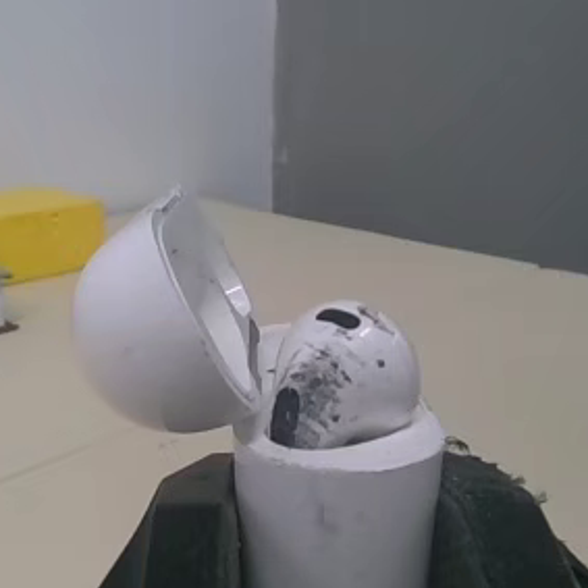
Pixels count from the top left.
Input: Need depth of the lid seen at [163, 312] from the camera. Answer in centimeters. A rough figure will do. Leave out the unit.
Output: 7
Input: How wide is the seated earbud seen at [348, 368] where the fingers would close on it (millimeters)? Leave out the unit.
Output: 14
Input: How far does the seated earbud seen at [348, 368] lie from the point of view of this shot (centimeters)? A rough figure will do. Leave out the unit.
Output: 7
